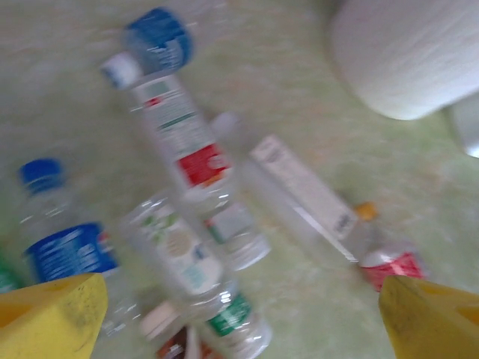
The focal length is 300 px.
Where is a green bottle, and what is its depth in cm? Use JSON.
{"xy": [10, 282], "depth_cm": 21.2}
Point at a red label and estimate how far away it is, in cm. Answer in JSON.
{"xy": [405, 265], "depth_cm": 30.3}
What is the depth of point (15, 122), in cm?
28.3
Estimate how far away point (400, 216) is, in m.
0.400
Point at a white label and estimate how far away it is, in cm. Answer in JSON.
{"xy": [337, 218], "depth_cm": 29.7}
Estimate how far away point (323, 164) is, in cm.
38.6
